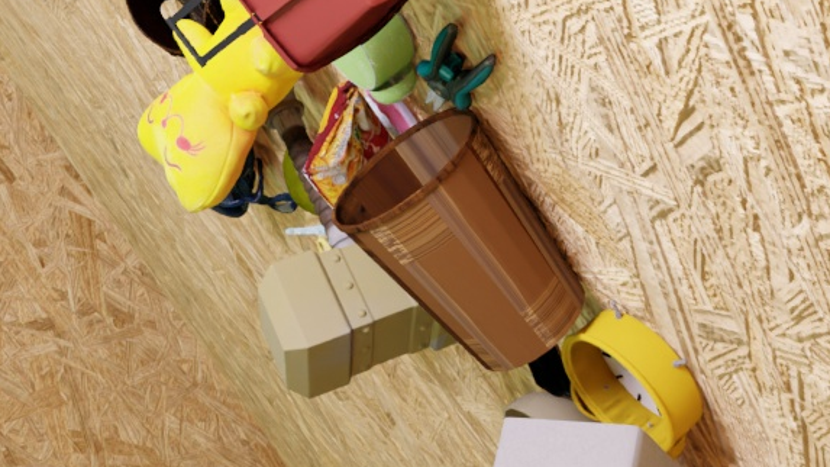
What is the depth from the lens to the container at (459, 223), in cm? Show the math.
Opposite edges: (382, 150), (571, 331)
Actual span across the line of sight: about 19.8 cm
Span in pixels = sqrt((571 - 382)^2 + (331 - 150)^2) = 262 px
Focal length: about 1330 px
Depth = focal length * actual span / span in pixels = 1330 * 19.8 / 262 = 100.5 cm
